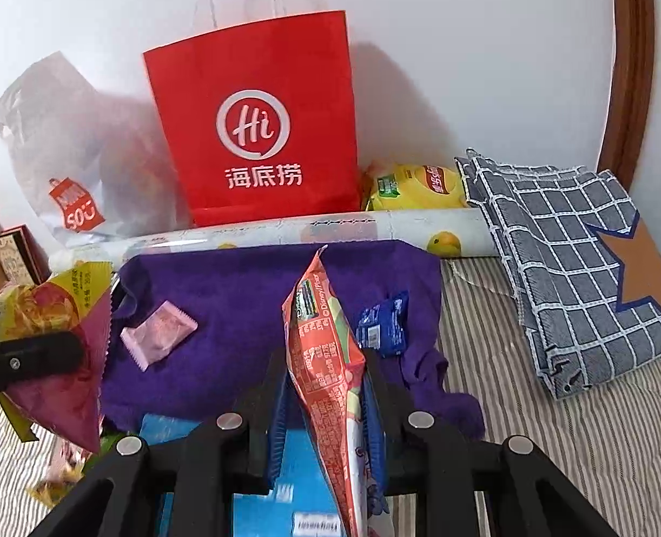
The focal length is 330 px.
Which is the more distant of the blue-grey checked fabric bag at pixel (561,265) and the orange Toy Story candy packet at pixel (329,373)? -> blue-grey checked fabric bag
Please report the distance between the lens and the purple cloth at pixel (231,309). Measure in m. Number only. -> 0.338
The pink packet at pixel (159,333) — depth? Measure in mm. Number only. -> 292
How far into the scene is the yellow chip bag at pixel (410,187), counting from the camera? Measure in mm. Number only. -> 416
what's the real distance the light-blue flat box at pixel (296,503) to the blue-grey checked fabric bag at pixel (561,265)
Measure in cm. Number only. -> 33.2
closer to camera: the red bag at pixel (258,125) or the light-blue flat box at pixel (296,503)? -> light-blue flat box
